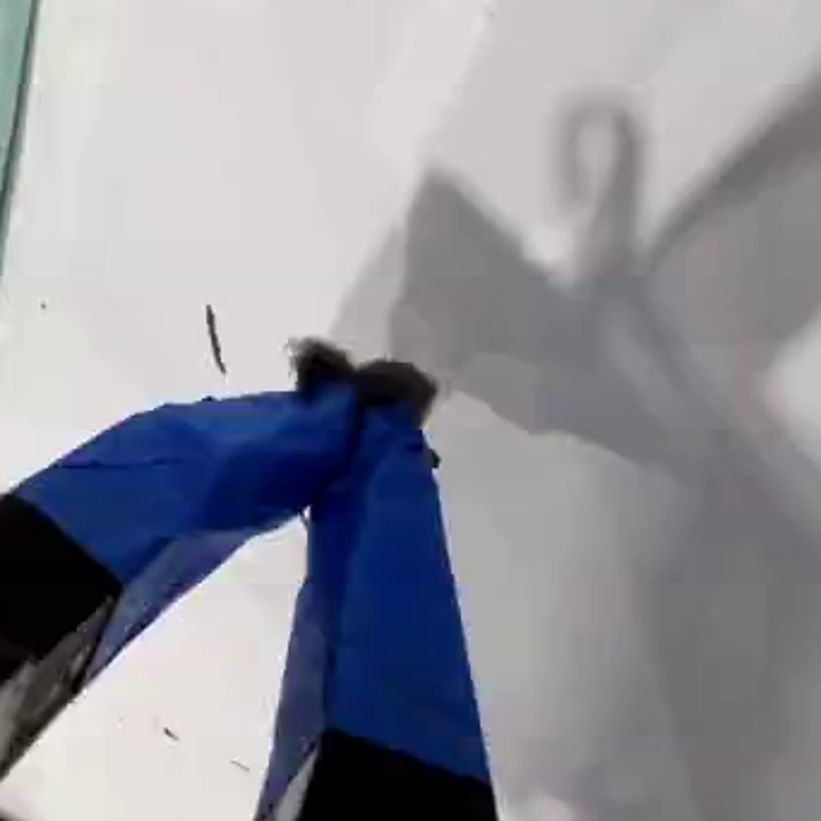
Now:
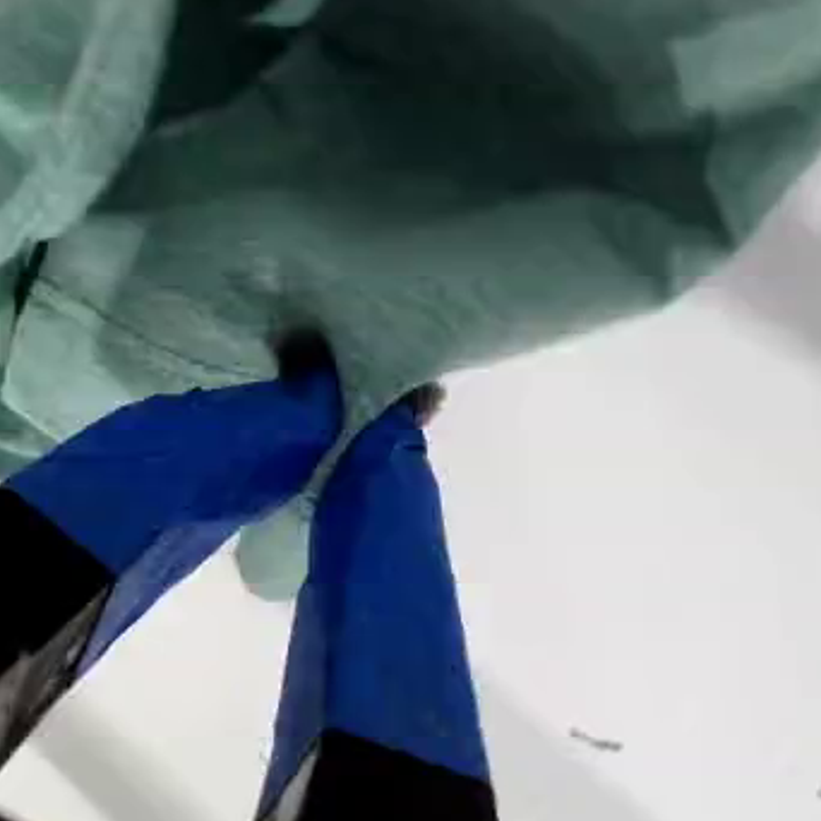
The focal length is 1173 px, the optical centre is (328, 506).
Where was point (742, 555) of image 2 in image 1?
out of view
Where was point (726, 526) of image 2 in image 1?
out of view
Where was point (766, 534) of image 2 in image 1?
out of view
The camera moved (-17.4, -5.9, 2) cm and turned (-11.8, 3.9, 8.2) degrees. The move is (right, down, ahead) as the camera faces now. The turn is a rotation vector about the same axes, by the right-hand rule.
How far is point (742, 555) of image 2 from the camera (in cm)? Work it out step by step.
In image 1: out of view, so can't triangulate
Depth by eye ≈ 22.3 cm
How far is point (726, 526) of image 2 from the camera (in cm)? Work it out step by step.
In image 1: out of view, so can't triangulate
Depth by eye ≈ 22.2 cm
